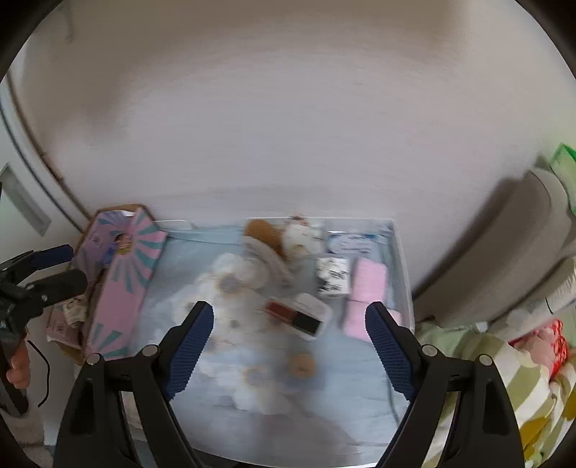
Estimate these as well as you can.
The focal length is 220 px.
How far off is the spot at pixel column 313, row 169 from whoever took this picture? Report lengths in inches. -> From the viewpoint of this photo, the spot at pixel column 313, row 169 is 11.3 inches away.
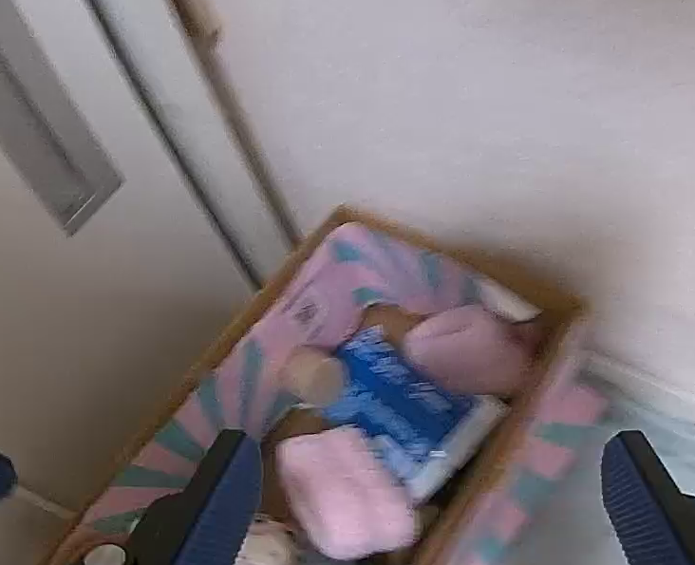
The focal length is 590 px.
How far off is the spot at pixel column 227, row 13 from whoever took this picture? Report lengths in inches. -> From the viewpoint of this photo, the spot at pixel column 227, row 13 is 12.3 inches away.
